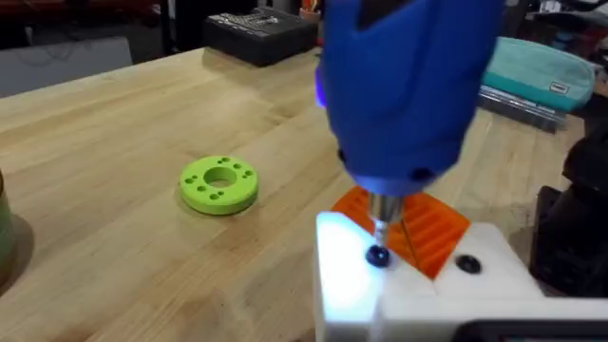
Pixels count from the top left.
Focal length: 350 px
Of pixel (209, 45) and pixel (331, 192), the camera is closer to pixel (331, 192).
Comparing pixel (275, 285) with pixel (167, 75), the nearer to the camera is pixel (275, 285).
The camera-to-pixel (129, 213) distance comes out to 364 millimetres.
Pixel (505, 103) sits 704 millimetres from the camera.
